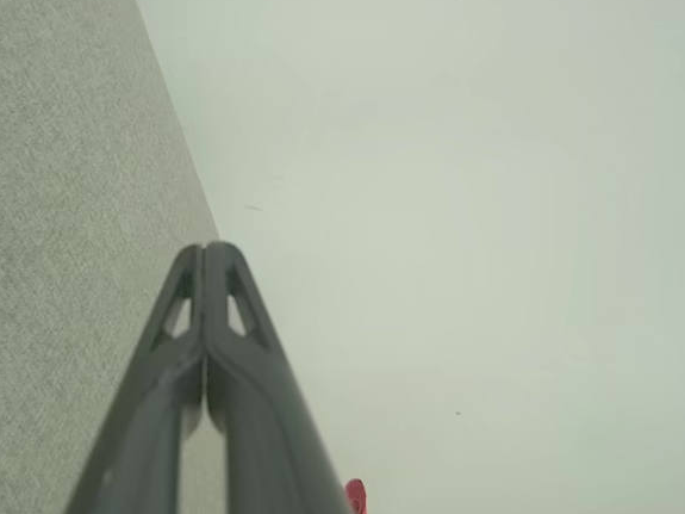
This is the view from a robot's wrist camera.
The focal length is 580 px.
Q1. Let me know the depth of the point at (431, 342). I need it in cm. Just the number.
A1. 78.8

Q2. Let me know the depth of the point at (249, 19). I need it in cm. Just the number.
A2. 56.2

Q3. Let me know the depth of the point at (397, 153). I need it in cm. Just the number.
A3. 65.4

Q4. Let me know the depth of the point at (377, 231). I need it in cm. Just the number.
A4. 70.0

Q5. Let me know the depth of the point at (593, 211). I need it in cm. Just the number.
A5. 71.2

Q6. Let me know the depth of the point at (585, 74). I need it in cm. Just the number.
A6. 63.2

